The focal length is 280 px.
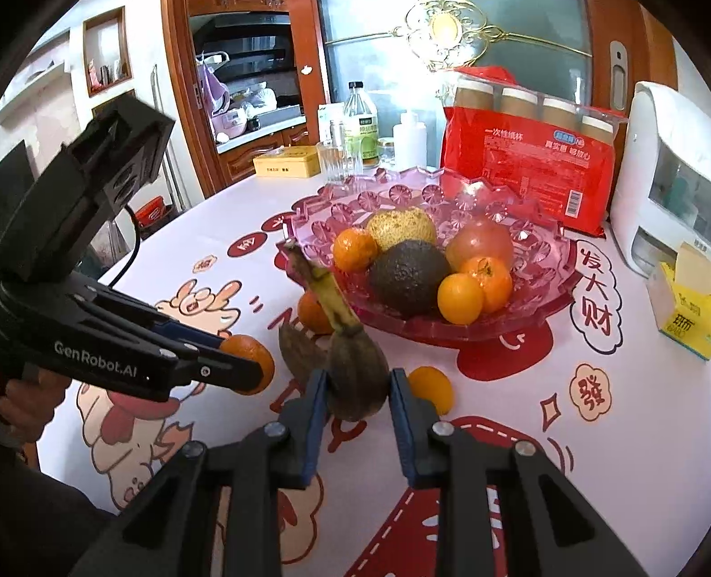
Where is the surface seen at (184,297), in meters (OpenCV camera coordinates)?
(-0.213, 0.009, 0.297)

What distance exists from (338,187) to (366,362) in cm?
25.3

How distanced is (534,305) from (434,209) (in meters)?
0.202

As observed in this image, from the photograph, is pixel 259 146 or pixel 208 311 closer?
pixel 208 311

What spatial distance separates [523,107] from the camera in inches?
10.59

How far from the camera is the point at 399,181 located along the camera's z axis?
334 millimetres

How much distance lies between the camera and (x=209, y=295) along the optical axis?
0.294 metres

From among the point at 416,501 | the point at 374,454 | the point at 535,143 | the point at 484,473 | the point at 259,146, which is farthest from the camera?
the point at 259,146

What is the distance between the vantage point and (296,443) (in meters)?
0.072

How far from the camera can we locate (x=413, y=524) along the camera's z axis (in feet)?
0.383

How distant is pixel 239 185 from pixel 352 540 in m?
0.688

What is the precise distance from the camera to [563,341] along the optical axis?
0.646ft

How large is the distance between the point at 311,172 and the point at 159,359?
54.9cm

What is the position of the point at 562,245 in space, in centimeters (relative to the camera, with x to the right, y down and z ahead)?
(19.0, -4.3, 20.0)

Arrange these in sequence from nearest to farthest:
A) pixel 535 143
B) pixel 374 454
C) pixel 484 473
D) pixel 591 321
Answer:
pixel 484 473, pixel 374 454, pixel 591 321, pixel 535 143

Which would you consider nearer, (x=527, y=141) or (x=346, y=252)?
(x=346, y=252)

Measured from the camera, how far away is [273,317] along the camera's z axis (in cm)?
25.7

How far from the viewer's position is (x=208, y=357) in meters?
0.118

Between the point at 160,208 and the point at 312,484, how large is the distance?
4.807 ft

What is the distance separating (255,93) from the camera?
4.296ft

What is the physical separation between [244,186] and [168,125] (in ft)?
1.856

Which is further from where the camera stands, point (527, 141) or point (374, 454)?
point (527, 141)

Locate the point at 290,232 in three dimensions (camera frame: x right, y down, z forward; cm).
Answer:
(-5.7, -5.0, 23.7)
